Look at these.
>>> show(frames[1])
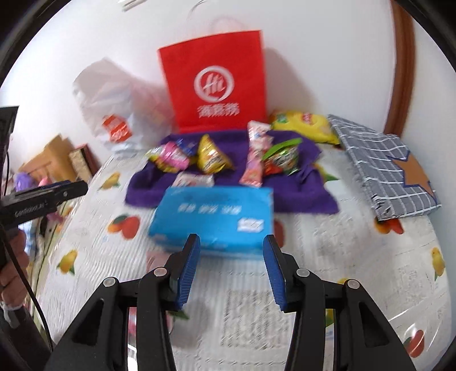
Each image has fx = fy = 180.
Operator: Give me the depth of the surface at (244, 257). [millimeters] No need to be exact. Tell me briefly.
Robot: About 214 mm from the camera.
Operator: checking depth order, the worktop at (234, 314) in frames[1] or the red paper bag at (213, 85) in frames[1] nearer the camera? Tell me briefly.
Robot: the worktop
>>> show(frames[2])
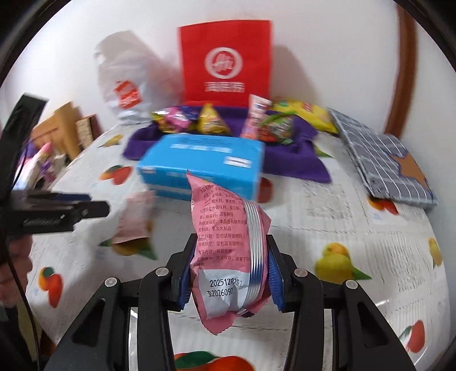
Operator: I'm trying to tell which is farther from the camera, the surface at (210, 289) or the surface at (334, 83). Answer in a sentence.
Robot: The surface at (334, 83) is deeper.
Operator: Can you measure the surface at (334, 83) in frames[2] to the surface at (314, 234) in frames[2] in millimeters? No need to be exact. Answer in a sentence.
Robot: The distance is about 492 mm.
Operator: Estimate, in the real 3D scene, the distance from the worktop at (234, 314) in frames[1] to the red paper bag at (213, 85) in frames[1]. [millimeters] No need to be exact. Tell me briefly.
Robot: About 415 mm apart.
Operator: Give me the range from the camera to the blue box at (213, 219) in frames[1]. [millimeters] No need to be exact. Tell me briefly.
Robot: Somewhere near 205 mm.
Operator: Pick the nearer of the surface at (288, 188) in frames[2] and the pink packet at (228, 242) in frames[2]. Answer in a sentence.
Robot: It's the pink packet at (228, 242) in frames[2].
